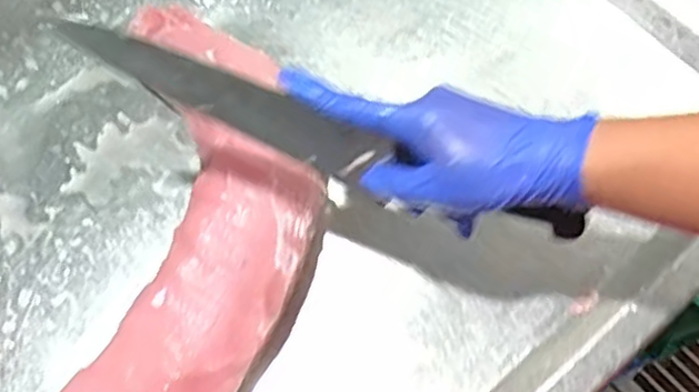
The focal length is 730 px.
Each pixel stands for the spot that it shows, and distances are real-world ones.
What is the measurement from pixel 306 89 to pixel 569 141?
0.161 meters

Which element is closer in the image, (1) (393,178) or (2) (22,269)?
(1) (393,178)

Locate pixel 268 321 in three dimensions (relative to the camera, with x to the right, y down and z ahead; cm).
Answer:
(-5.8, 9.0, 52.1)

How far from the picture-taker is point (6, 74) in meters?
0.667

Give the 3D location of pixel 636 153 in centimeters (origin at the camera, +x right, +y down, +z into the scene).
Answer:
(15.7, -2.3, 39.9)

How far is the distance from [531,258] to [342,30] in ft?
0.883

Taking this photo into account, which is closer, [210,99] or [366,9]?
[210,99]

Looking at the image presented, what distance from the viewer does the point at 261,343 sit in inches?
20.33

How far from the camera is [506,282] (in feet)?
1.898

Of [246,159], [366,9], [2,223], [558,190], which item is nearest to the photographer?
[558,190]

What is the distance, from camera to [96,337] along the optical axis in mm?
562

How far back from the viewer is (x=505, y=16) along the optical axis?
67.3cm

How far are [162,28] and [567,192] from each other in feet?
1.236

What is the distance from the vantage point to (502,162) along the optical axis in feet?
1.380

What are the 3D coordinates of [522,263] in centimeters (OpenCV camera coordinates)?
(13.9, 5.4, 58.3)

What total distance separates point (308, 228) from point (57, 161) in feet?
0.794

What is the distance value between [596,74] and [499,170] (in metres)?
0.276

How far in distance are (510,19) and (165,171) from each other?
0.341 meters

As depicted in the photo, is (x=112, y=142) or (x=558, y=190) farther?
(x=112, y=142)

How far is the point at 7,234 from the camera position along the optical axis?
608mm

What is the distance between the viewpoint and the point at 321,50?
668 mm

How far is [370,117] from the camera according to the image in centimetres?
44.8

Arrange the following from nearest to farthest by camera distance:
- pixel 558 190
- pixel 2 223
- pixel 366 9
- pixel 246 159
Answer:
pixel 558 190
pixel 246 159
pixel 2 223
pixel 366 9
